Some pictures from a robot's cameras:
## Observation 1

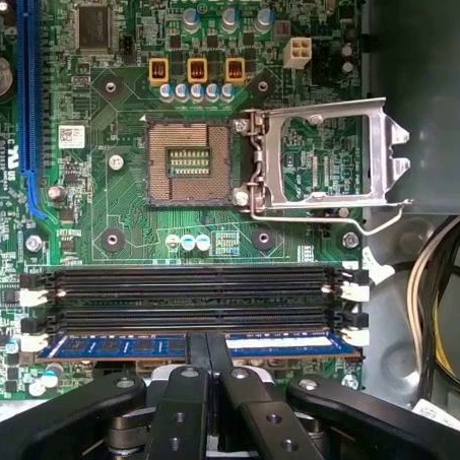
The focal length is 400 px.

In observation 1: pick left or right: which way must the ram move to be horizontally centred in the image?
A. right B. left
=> A
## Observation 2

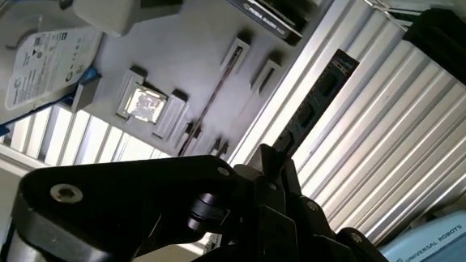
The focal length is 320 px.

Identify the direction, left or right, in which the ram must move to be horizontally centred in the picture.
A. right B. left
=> B
